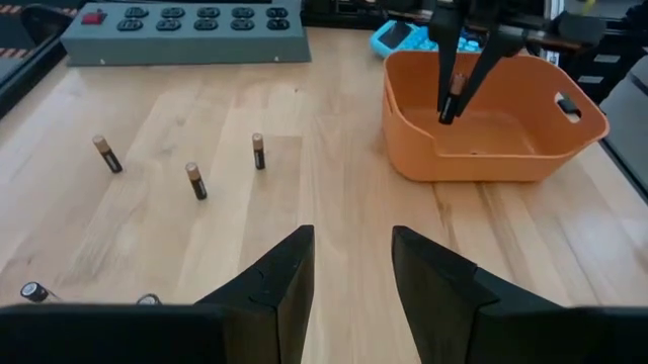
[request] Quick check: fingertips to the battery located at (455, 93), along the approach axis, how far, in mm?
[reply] Around 222 millimetres to go.
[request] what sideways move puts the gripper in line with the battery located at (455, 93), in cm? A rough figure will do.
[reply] Roughly 11 centimetres right.
